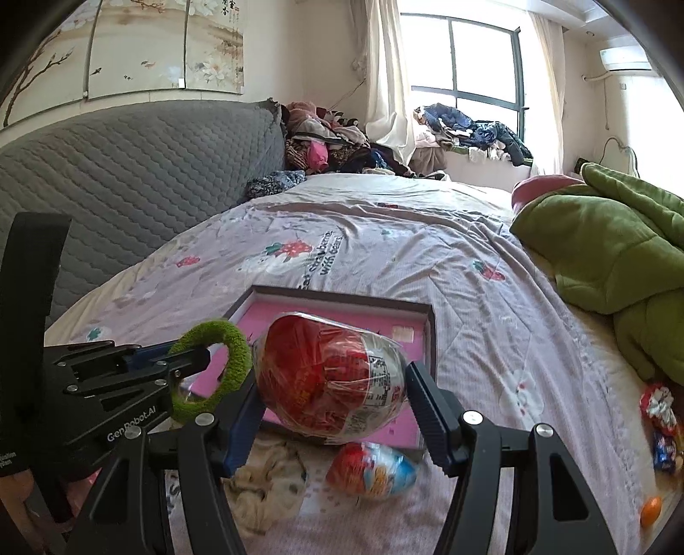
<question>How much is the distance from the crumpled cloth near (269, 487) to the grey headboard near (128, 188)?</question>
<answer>918 millimeters</answer>
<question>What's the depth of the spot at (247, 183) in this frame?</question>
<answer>1212 millimeters</answer>
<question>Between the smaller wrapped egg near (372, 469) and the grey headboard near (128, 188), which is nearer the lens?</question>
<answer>the smaller wrapped egg</answer>
